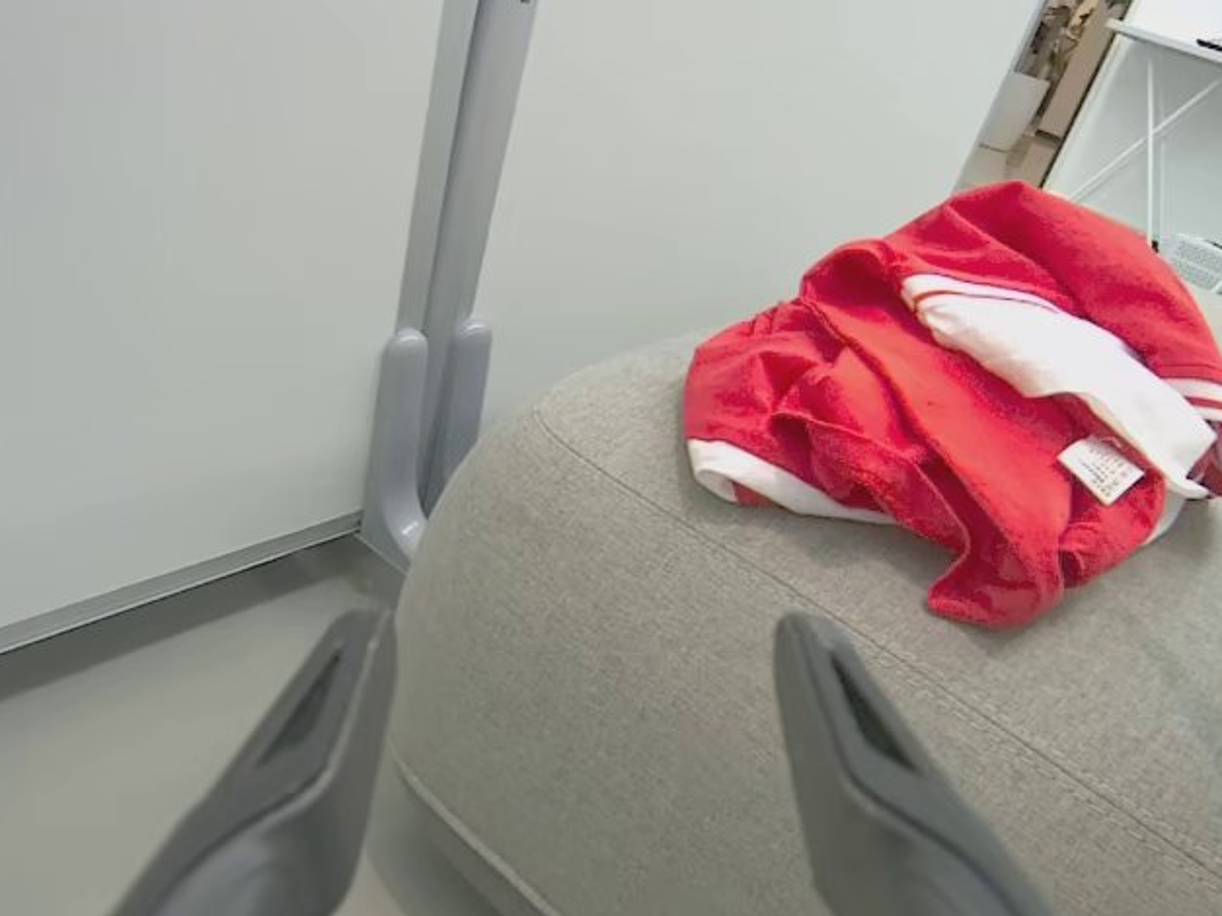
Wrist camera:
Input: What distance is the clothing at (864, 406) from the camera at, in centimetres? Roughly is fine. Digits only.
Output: 37
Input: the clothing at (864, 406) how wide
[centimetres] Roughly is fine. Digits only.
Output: 19
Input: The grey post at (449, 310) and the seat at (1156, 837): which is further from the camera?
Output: grey post
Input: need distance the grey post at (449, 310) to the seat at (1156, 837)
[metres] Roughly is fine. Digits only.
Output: 0.59
